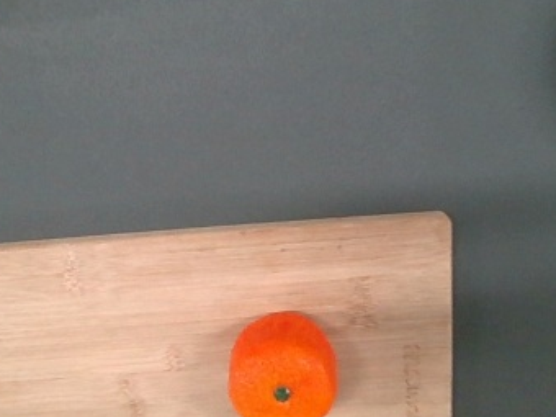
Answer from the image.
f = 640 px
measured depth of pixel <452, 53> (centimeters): 38.3
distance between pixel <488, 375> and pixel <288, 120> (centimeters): 22.1
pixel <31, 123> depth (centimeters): 38.9
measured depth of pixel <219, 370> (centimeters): 41.4
